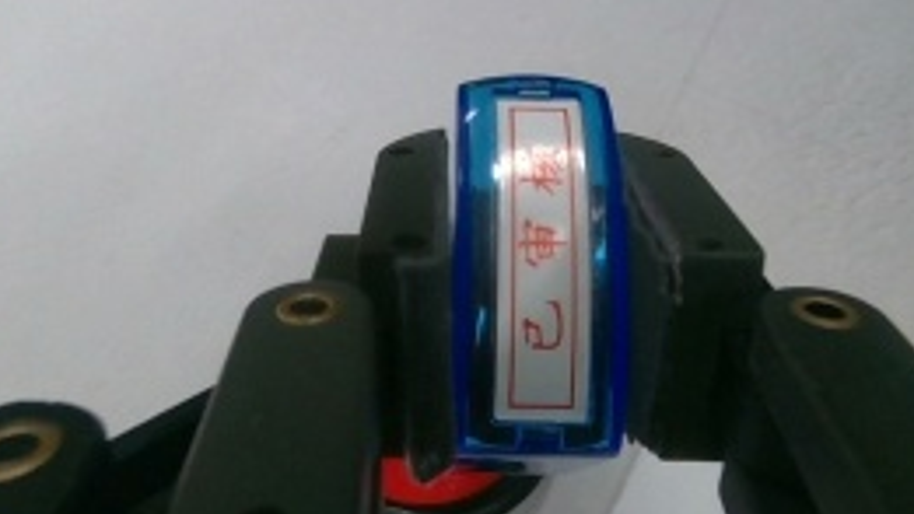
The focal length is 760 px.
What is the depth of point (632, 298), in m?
0.098
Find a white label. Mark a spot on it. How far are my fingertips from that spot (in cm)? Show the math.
Where the fingertips would meet: pixel (506, 236), depth ≈ 10.8 cm
White label: pixel (541, 323), depth ≈ 9.8 cm
Ahead = object depth - fingertip depth = 9.8 - 10.8 = -1.0 cm
Right of the fingertips ≈ 0.4 cm
Down from the fingertips ≈ 1.2 cm
Total distance = √(ahead² + right² + down²) = √((-1.0)² + 0.4² + 1.2²) = 1.6 cm
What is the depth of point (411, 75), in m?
0.247
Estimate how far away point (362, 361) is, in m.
0.072
